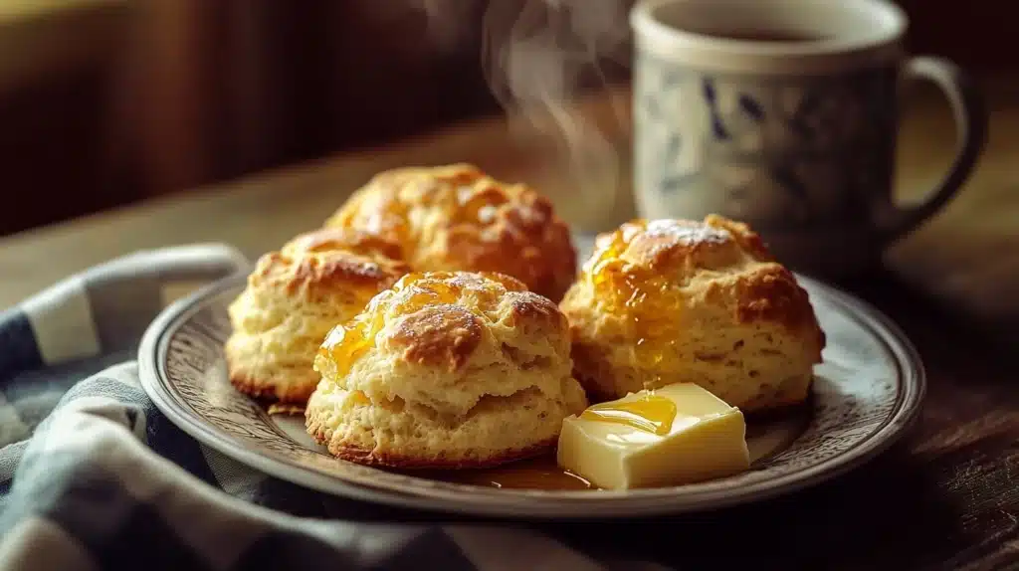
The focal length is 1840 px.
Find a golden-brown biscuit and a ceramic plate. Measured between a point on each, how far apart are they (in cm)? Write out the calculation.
Golden-brown biscuit: pixel (447, 376), depth ≈ 44.6 cm
Ceramic plate: pixel (780, 446), depth ≈ 48.0 cm
Offset in the image plane ≈ 8.8 cm
Depth offset = 48.0 − 44.6 = 3.4 cm
Total distance = √(offset in the image plane² + depth offset²) = √(8.8² + 3.4²) = 9.4 cm
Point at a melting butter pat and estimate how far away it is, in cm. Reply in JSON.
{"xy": [655, 440], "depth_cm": 44.6}
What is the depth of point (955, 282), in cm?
63.8
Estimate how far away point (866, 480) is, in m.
0.477
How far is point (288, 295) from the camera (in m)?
0.496
